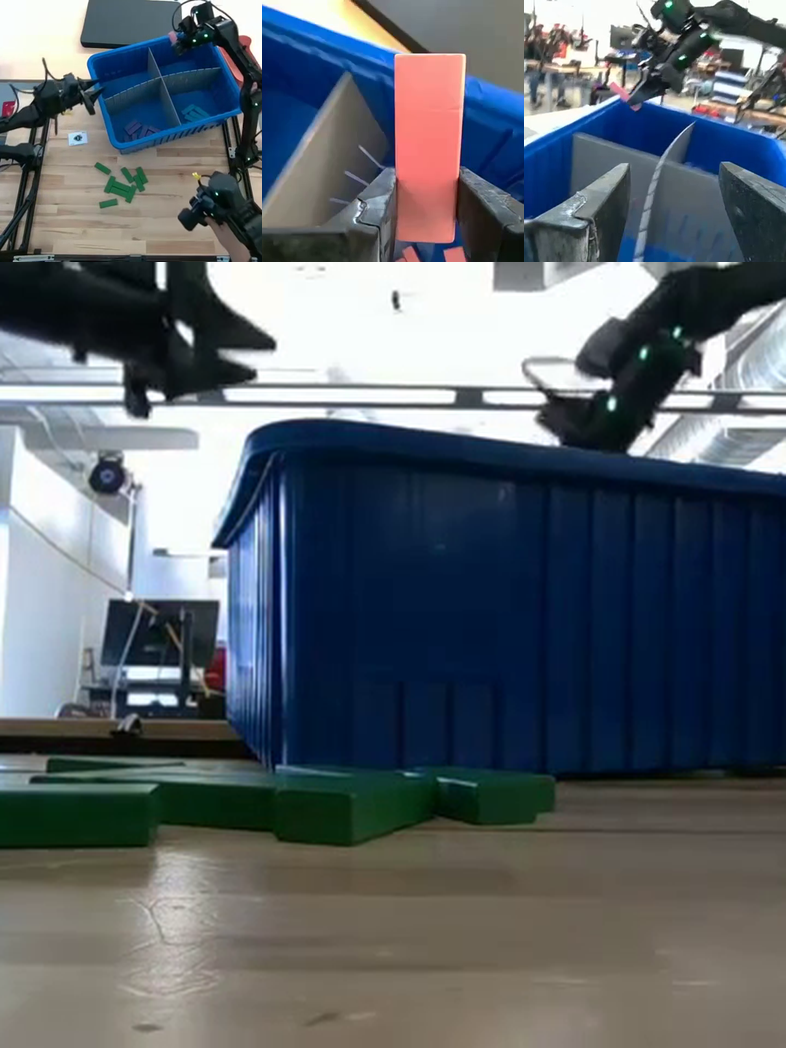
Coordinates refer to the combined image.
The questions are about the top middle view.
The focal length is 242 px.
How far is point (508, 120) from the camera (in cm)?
16.7
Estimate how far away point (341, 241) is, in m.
0.035
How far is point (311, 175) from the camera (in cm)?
19.1
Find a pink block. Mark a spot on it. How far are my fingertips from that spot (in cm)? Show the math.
Where the fingertips would meet: at (426, 176), depth ≈ 10.9 cm
Pink block: at (430, 142), depth ≈ 9.5 cm
Forward = object depth - fingertip depth = 9.5 - 10.9 = -1.4 cm
Right of the fingertips ≈ 0.0 cm
Down from the fingertips ≈ -1.6 cm
Straight-line distance = √(forward² + right² + down²) = √((-1.4)² + 0.0² + (-1.6)²) = 2.1 cm
